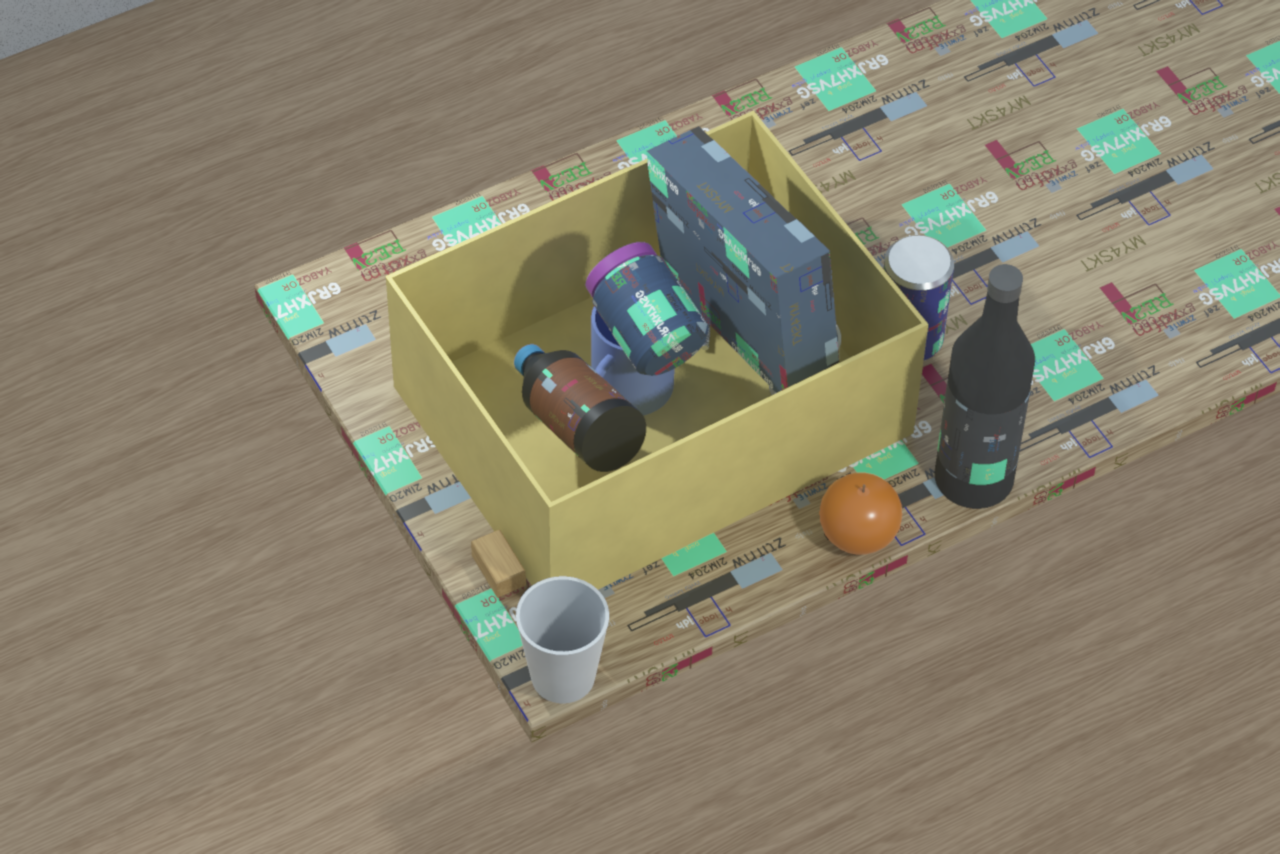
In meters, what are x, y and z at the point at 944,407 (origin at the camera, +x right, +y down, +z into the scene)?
(0.280, -0.018, 3.166)

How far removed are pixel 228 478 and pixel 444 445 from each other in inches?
44.80

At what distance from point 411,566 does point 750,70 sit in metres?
0.93

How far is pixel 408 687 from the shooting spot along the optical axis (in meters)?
4.15

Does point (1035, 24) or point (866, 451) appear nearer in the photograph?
point (866, 451)

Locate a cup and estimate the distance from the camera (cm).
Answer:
[562, 636], 312.0 cm

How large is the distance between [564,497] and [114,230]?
1.69m

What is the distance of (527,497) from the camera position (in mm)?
3071

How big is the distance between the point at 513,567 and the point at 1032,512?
1.30 meters

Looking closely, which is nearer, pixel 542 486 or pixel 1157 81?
pixel 542 486

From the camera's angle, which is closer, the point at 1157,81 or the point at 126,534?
the point at 1157,81

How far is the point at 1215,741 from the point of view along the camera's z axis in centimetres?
412.2

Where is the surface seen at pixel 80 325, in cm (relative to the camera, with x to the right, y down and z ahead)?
(-72.5, -13.1, 446.7)

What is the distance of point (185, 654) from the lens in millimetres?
4174

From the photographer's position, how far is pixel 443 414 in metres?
3.20

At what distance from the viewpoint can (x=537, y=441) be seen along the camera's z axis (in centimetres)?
327.2

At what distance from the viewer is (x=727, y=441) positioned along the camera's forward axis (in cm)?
310.8

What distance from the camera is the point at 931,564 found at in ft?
13.99
